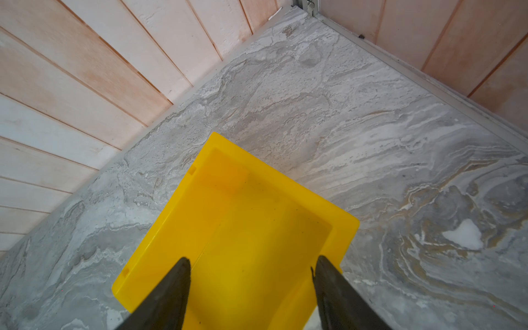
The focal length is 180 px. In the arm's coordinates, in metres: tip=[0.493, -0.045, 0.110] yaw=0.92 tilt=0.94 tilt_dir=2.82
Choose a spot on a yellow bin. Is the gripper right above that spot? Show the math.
Yellow bin: pixel (252, 228)
Going straight down, the gripper lands at: (290, 256)
Gap right in the picture ≈ -0.038 m
Gap up in the picture ≈ 0.025 m
Picture right, in the arm's axes = (cos(yaw), sin(yaw)) = (cos(0.92), sin(0.92)) = (0.606, 0.796)
Picture up, in the arm's axes = (-sin(yaw), cos(yaw)) = (-0.796, 0.606)
Move = gap right * picture right + gap up * picture up = -0.038 * (0.606, 0.796) + 0.025 * (-0.796, 0.606) = (-0.043, -0.015) m
Goal = tip + move = (0.493, -0.045) + (-0.043, -0.015) = (0.450, -0.060) m
Length of the move = sqrt((-0.043)^2 + (-0.015)^2) = 0.046 m
Lined up (within 0.02 m)? 0.046 >= 0.02, so no
